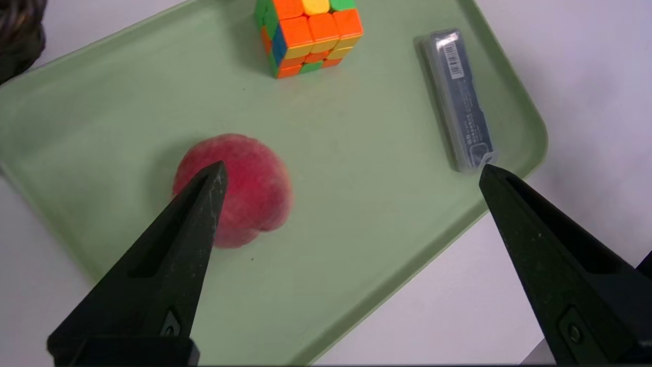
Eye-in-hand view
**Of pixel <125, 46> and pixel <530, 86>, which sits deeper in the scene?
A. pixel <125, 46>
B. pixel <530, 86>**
B. pixel <530, 86>

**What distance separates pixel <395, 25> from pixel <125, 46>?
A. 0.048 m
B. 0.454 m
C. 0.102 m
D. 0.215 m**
D. 0.215 m

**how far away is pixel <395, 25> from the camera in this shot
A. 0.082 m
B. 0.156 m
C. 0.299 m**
C. 0.299 m

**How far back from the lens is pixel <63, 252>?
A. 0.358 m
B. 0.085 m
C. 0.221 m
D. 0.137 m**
C. 0.221 m

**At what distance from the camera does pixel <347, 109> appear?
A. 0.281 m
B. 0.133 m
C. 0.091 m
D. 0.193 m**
A. 0.281 m

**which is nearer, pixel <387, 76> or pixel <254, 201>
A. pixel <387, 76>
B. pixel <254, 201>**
B. pixel <254, 201>

